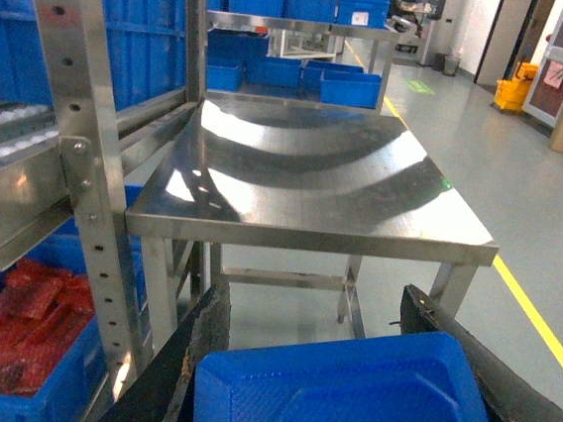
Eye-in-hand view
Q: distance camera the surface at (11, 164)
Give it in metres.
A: 0.394 m.
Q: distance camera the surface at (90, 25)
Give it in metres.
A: 0.422 m.
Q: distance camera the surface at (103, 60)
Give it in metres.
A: 0.456 m.
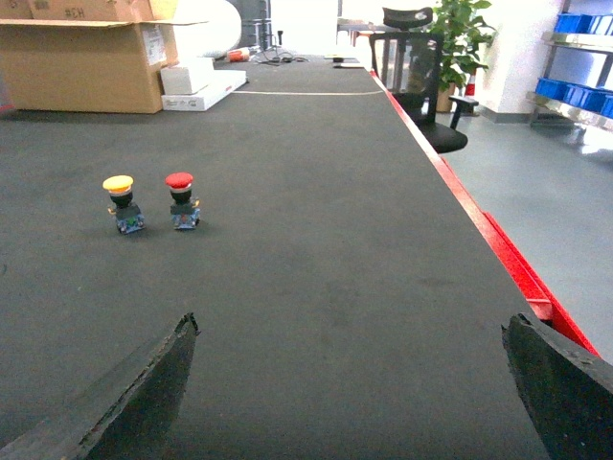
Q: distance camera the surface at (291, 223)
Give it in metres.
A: 0.598 m.
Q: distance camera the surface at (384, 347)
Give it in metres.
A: 0.382 m.
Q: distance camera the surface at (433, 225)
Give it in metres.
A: 0.599 m.
